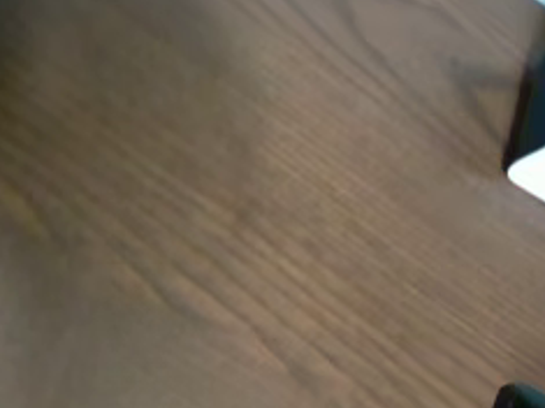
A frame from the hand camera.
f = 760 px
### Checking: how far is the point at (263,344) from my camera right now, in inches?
17.8 inches

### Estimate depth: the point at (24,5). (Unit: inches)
16.2 inches

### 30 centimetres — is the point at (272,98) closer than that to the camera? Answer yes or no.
no

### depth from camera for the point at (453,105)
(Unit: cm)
56.5 centimetres

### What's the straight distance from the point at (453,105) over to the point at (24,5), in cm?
30.9 centimetres

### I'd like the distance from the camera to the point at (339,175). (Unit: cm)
50.3 centimetres

